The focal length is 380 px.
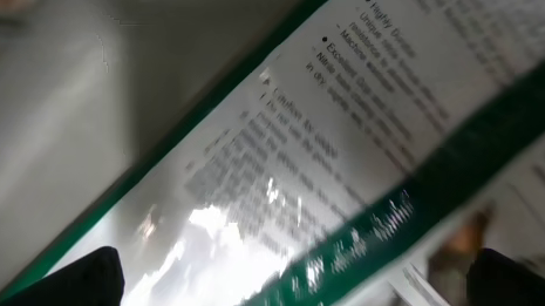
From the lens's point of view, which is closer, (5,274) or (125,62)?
(125,62)

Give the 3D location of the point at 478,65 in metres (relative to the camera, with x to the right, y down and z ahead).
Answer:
(0.059, -0.025, 0.105)

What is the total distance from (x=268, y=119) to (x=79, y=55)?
55 mm

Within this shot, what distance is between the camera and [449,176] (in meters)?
0.114

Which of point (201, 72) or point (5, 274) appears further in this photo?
point (5, 274)

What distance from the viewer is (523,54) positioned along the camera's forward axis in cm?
10.4

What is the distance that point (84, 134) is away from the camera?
0.114 metres

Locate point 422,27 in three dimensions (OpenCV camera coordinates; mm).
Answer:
(42, -35, 103)

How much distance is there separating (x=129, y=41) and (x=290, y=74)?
45mm

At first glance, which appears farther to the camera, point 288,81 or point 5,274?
point 5,274

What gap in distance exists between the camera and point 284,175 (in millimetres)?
114

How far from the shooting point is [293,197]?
115 mm

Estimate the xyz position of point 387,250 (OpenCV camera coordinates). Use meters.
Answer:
(0.037, 0.031, 0.121)

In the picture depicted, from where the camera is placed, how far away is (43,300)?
0.072 m

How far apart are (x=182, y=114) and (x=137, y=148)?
0.017 metres

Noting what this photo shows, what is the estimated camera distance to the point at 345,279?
0.405 feet

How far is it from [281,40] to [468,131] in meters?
0.061

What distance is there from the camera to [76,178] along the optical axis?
0.118m

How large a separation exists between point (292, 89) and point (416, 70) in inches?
1.42

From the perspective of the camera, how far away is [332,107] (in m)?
0.109

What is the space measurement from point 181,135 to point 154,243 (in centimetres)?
3.5
